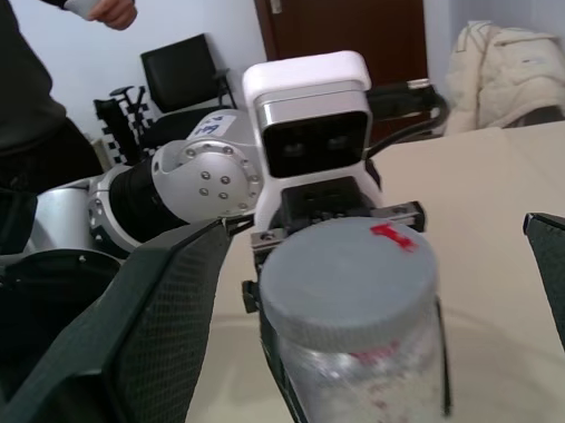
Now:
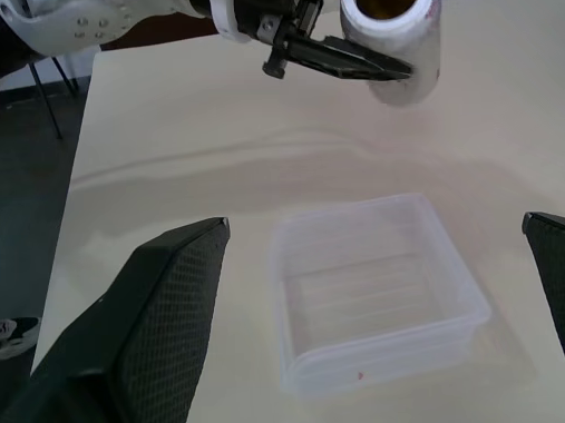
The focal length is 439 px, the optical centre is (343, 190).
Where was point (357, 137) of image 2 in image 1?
[499, 304]
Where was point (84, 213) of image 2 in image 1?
[213, 346]
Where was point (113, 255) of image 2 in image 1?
[226, 406]
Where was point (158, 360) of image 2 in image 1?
on the gripper
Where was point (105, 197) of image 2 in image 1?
[235, 330]
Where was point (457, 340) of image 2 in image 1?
out of view
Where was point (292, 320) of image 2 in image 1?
out of view
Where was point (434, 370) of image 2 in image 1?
out of view
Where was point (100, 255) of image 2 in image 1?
[216, 402]
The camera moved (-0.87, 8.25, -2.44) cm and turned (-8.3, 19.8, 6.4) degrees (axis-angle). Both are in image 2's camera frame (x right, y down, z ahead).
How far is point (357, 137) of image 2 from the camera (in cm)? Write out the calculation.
Match in image 1: (499, 304)
Lens distortion: small
Corrected for the turn = (499, 304) rotated by (8.3, -19.8, -6.4) degrees = (347, 225)
Shift in y = 225 - 137 = 88 px
Pixels from centre = 225 - 190 = 35 px
Depth = (focal length × move down - pixels from centre × move ahead) / shift = (439 × 8.25 - 35 × (-2.44)) / 88 = (3621.75 - (-85.4)) / 88 = 3707.15 / 88 = 42.1 cm
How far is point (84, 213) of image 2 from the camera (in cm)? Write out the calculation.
Match in image 1: (213, 346)
Lens distortion: small
Corrected for the turn = (213, 346) rotated by (8.3, -19.8, -6.4) degrees = (51, 322)
Shift in y = 322 - 213 = 109 px
Pixels from centre = 322 - 190 = 132 px
Depth = (focal length × move down - pixels from centre × move ahead) / shift = (439 × 8.25 - 132 × (-2.44)) / 109 = (3621.75 - (-322.08)) / 109 = 3943.83 / 109 = 36.2 cm
